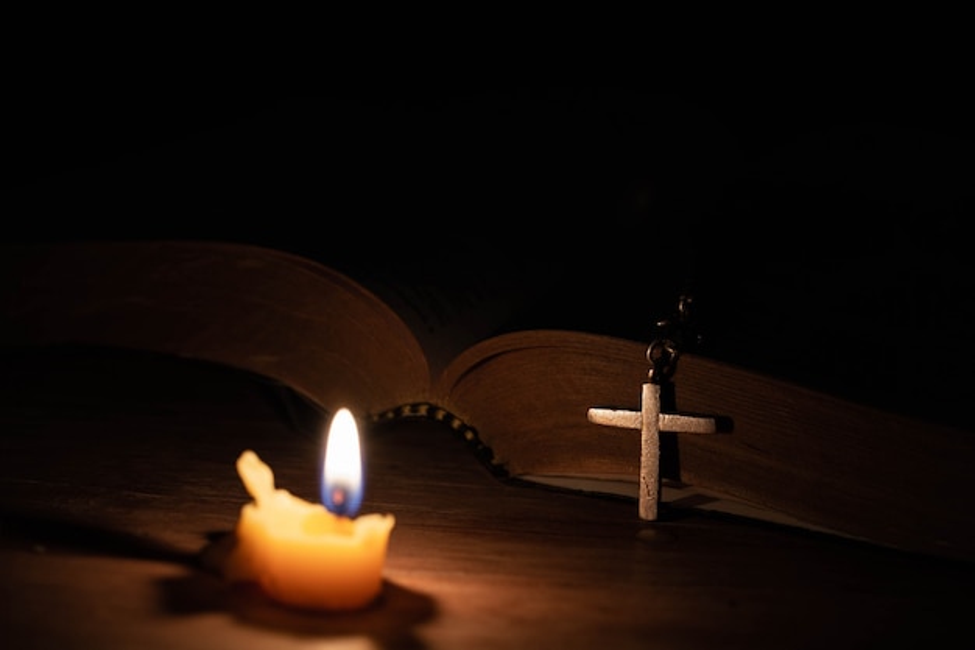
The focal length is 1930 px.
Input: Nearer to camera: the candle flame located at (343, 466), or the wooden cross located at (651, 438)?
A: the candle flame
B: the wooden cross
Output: A
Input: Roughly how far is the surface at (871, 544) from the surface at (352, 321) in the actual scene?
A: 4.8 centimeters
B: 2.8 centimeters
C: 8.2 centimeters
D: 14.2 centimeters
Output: D
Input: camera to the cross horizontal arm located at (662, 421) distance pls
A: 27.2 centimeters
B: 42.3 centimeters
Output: B
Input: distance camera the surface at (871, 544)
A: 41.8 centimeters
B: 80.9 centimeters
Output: A
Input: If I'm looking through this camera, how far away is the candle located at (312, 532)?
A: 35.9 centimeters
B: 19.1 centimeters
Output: A
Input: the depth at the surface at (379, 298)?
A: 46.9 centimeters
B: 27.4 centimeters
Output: A
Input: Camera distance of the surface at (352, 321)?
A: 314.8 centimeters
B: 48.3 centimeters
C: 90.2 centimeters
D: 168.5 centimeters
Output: B
